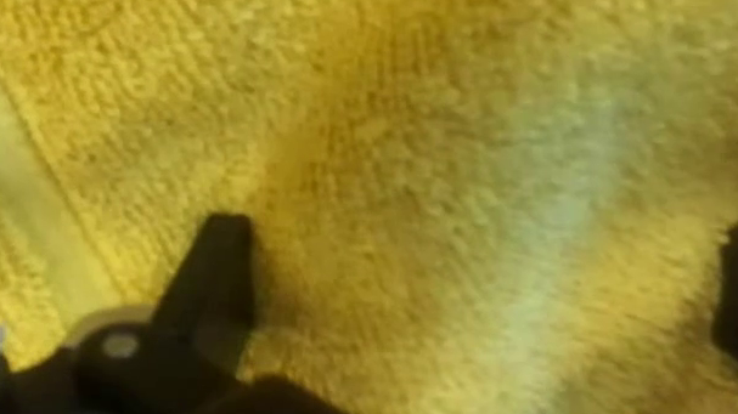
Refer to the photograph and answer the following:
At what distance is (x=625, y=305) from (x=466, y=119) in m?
0.043

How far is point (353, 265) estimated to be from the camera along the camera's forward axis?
0.485ft

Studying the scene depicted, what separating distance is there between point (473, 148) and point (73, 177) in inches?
2.57

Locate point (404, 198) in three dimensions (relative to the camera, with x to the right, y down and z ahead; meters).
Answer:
(0.006, -0.001, 0.143)

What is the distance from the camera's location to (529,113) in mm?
137

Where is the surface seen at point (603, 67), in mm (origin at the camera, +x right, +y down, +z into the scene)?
(35, -21, 135)

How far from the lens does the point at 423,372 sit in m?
0.153

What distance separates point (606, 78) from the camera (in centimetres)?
13.6

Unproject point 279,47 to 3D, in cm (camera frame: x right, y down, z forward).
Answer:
(-1.4, -2.5, 14.0)

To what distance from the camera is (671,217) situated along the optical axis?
0.483 ft

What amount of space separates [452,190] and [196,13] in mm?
49

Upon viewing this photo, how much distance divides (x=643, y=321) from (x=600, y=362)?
0.010 meters

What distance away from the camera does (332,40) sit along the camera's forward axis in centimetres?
14.1

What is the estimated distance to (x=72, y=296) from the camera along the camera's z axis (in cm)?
15.1

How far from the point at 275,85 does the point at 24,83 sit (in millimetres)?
40

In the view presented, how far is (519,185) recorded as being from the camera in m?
0.142

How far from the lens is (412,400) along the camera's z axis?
155mm
